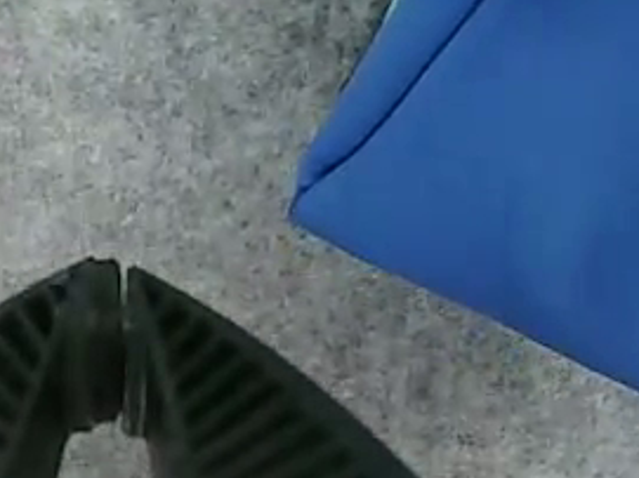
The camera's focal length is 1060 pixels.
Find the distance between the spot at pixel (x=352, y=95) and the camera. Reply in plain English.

Somewhere near 18.9 centimetres.

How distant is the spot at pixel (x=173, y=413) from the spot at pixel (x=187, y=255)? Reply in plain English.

Around 13.7 centimetres, point to point.

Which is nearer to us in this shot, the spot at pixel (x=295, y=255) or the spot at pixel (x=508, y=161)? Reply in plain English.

The spot at pixel (x=508, y=161) is closer to the camera.

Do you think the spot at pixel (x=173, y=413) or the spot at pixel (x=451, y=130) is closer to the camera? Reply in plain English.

the spot at pixel (x=173, y=413)

